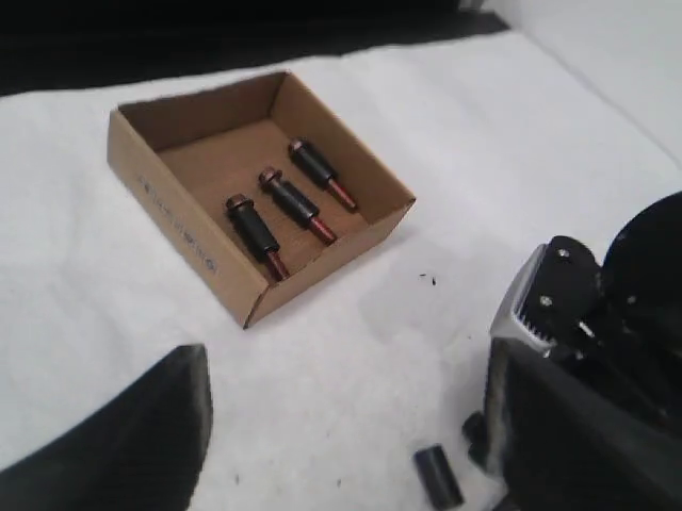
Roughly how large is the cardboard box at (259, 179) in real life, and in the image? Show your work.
True span ~ 15.4 cm
Edge pixels: (188, 94), (335, 270)
Span in the image = sqrt((335 - 188)**2 + (270 - 94)**2) = 229 px
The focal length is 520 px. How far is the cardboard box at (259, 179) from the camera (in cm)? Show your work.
Distance from the camera = focal length * true span / span in the image = 520 * 15.4 / 229 = 35.0 cm
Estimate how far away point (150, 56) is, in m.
0.432
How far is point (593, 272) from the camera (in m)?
0.278
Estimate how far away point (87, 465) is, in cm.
7.2
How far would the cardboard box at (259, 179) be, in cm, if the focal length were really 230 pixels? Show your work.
Distance from the camera = focal length * true span / span in the image = 230 * 15.4 / 229 = 15.5 cm
